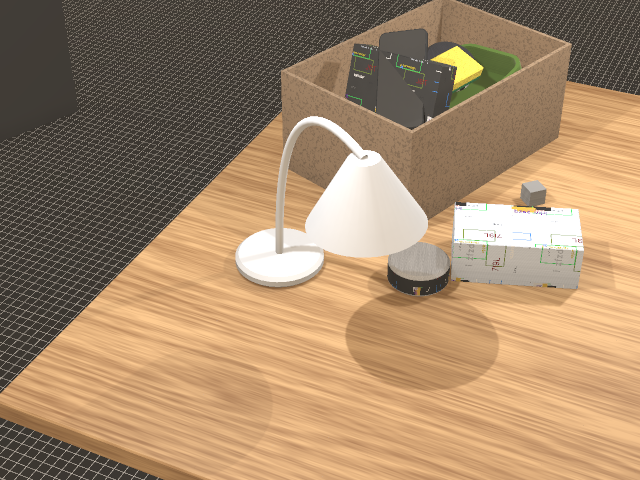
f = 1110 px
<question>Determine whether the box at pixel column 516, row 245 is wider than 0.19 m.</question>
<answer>No</answer>
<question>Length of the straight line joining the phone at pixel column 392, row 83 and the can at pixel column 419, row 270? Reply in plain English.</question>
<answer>The can at pixel column 419, row 270 lies at a distance from the phone at pixel column 392, row 83 of about 0.31 m.</answer>
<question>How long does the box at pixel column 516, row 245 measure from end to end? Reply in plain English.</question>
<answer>In real life, the box at pixel column 516, row 245 is about 0.17 m long.</answer>
